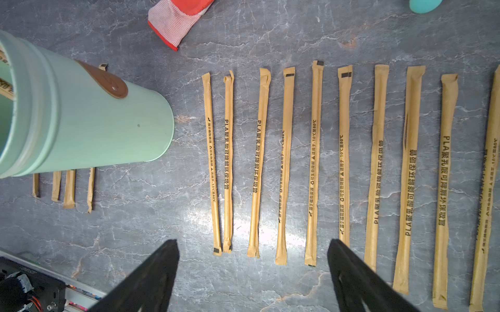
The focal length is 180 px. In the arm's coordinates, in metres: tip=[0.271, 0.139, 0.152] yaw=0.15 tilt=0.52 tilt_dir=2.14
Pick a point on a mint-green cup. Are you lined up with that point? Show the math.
Mint-green cup: at (68, 127)
Going straight down, the gripper lands at: (275, 193)
Error right in the image ≈ -0.155 m
Error up in the image ≈ 0.068 m
Image right, in the arm's axes = (cos(yaw), sin(yaw)) = (cos(0.15), sin(0.15)) = (0.989, 0.149)
Image up, in the arm's axes = (-sin(yaw), cos(yaw)) = (-0.149, 0.989)
Move = error right × image right + error up × image up = -0.155 × (0.989, 0.149) + 0.068 × (-0.149, 0.989) = (-0.163, 0.044) m
New position = tip + move = (0.271, 0.139) + (-0.163, 0.044) = (0.108, 0.183) m
Distance to move = √((-0.163)² + 0.044²) = 0.169 m
Lined up (within 0.02 m)? 0.169 ≥ 0.02, so no
